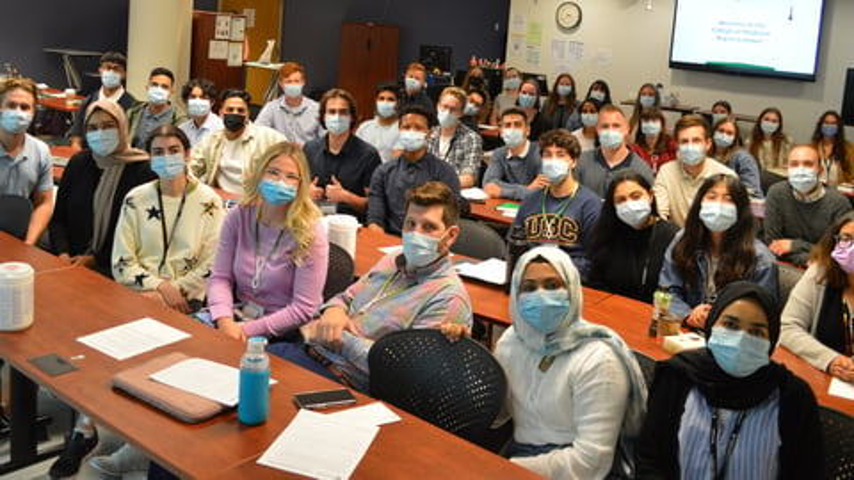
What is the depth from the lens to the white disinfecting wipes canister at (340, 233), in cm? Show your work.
Edges: (351, 215), (351, 258)
Actual size across the view ~ 21.1 cm
Size in pixels = 258 - 215 = 43 px
Focal length ~ 850 px
Distance = focal length * actual size / size in pixels = 850 * 21.1 / 43 = 417.1 cm
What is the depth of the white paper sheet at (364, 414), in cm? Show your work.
Edges: (328, 414), (401, 419)
Actual size across the view ~ 20.6 cm
Size in pixels = sqrt((401 - 328)**2 + (419 - 414)**2) = 73 px
Distance = focal length * actual size / size in pixels = 850 * 20.6 / 73 = 239.9 cm
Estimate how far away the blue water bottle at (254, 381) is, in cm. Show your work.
Edges: (256, 337), (252, 426)
Actual size across the view ~ 24.0 cm
Size in pixels = sqrt((256 - 252)**2 + (426 - 337)**2) = 89 px
Distance = focal length * actual size / size in pixels = 850 * 24.0 / 89 = 229.2 cm
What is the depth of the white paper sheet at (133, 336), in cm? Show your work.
Edges: (76, 340), (190, 335)
Actual size across the view ~ 38.2 cm
Size in pixels = sqrt((190 - 76)**2 + (340 - 335)**2) = 114 px
Distance = focal length * actual size / size in pixels = 850 * 38.2 / 114 = 284.8 cm
